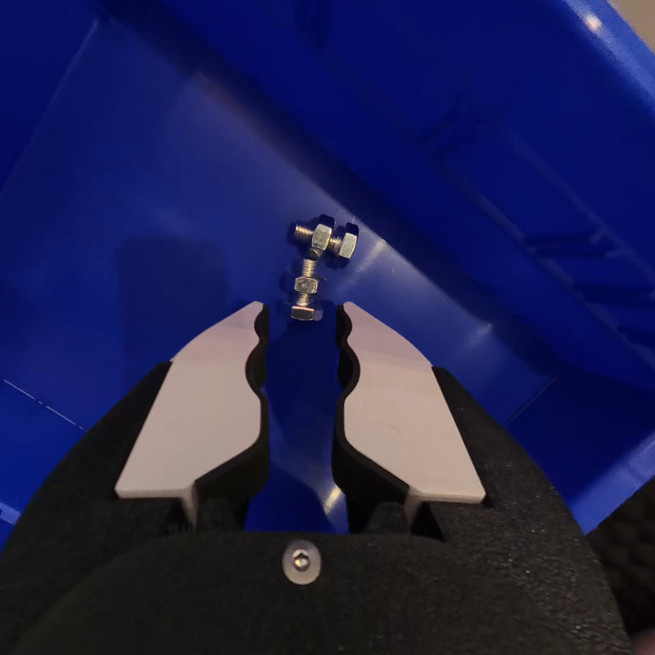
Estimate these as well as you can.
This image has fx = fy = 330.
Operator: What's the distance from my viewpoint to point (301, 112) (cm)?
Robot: 13.3
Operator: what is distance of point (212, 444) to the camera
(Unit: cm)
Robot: 6.9
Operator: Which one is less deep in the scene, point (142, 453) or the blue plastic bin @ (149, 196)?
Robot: point (142, 453)
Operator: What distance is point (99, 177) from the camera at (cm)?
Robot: 14.0
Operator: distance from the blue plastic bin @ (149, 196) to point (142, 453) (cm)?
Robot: 12.2
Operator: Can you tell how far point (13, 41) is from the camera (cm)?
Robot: 10.8
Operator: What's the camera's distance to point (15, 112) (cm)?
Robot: 12.3
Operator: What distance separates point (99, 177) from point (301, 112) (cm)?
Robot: 9.2
